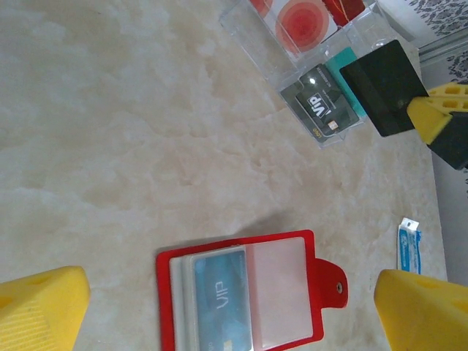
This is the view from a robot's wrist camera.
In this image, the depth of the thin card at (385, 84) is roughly 25.8 centimetres.
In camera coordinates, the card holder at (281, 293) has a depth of 27.3 centimetres.
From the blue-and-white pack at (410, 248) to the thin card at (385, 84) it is 35.6 centimetres.
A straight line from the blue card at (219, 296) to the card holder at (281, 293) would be 7.0 centimetres long.
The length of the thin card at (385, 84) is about 7.9 centimetres.
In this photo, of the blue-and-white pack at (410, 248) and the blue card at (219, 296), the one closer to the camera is the blue card.
